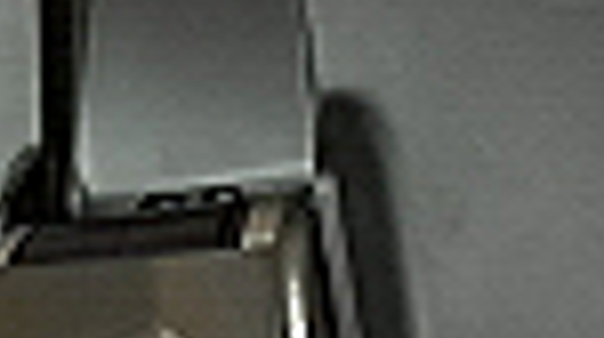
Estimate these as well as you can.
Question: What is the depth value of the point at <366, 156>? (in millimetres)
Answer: 407 mm

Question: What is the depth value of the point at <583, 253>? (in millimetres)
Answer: 390 mm

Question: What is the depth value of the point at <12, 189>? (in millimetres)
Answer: 459 mm

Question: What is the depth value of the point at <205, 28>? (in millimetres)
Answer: 479 mm

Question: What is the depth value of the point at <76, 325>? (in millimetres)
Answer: 205 mm

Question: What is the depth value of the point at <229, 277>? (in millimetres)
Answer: 306 mm

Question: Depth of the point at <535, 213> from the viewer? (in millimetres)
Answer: 394 mm

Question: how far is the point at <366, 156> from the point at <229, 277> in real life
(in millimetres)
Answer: 130 mm

